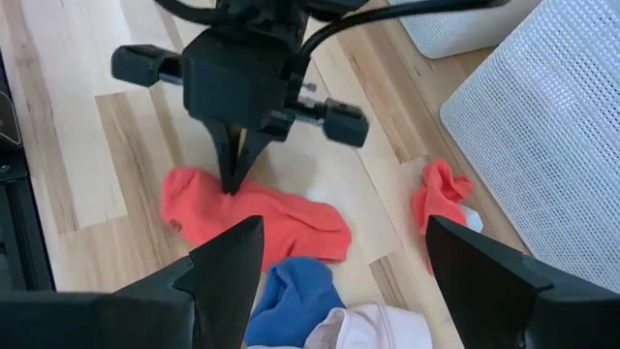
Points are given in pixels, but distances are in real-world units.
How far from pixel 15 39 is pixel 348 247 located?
0.338 metres

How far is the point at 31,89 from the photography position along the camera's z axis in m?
0.253

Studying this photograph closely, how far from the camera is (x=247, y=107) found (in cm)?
16.2

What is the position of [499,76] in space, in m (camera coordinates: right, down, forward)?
(0.177, -0.095, 0.298)

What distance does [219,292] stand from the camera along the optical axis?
2.76 inches

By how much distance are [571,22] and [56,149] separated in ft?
1.331

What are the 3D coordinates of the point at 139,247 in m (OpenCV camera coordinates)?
(-0.135, 0.055, 0.240)

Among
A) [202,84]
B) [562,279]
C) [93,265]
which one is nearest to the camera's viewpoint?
[562,279]

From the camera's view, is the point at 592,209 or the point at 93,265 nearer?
the point at 93,265

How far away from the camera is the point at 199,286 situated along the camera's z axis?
62 mm

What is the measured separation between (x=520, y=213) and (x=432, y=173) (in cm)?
12.1

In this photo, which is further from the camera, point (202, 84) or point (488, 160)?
point (488, 160)

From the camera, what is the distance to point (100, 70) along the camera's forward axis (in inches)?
10.90

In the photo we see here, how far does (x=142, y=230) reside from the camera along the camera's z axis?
245 mm

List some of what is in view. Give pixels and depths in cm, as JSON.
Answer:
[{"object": "pale pink garment", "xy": [373, 328], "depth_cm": 26.0}]

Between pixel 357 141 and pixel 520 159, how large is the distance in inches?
7.99

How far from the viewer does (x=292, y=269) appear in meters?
0.250

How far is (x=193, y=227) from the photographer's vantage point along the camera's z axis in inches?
9.51
